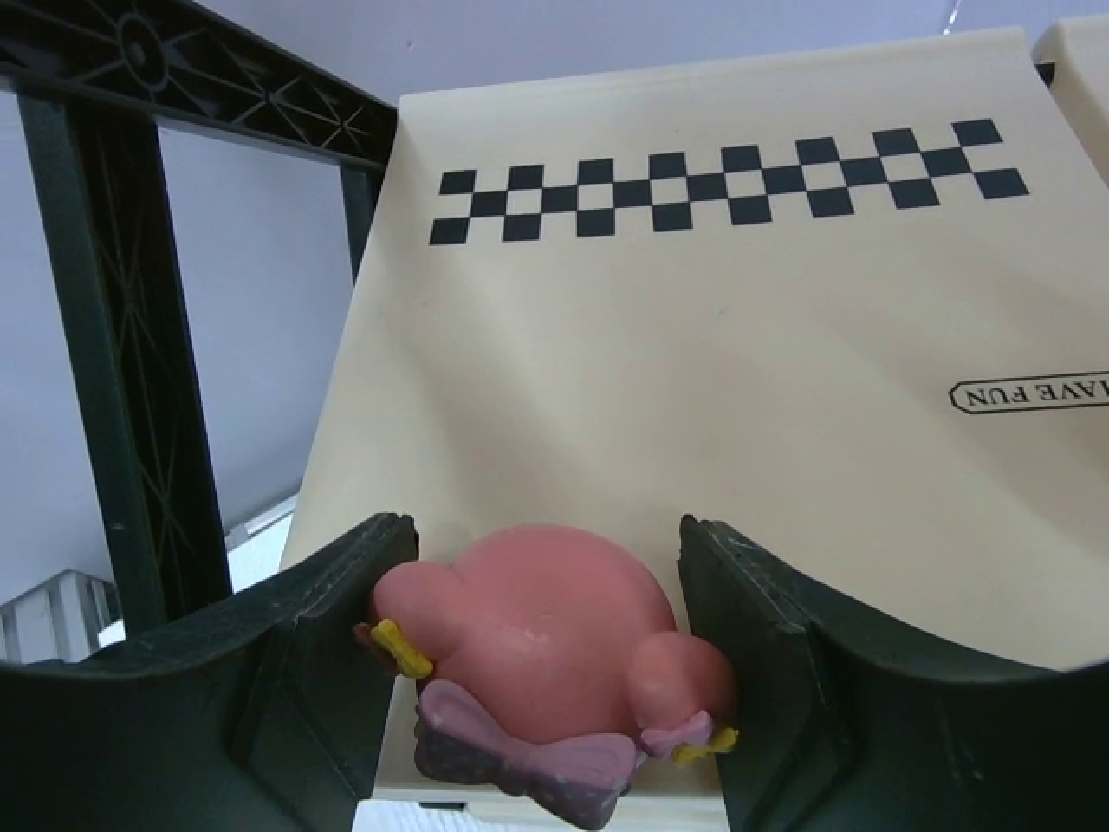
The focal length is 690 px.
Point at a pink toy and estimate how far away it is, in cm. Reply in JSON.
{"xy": [544, 650], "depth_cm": 10.2}
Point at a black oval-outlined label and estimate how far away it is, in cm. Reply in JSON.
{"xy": [1064, 390], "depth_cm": 16.5}
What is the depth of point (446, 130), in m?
0.256
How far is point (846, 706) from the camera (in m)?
0.068
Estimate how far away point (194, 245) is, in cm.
33.4
